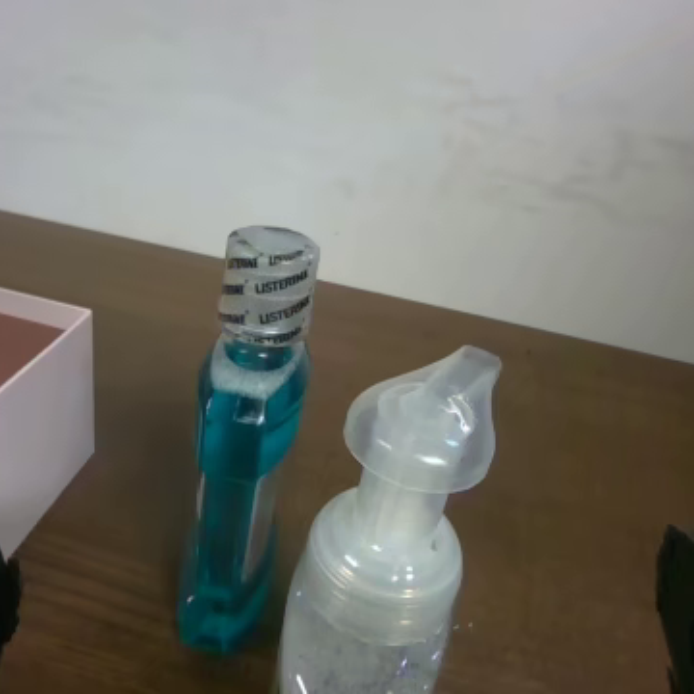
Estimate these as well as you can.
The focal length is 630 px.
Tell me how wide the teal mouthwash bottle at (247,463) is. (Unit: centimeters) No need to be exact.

~3 cm

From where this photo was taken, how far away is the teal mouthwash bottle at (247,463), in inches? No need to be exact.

~8 in

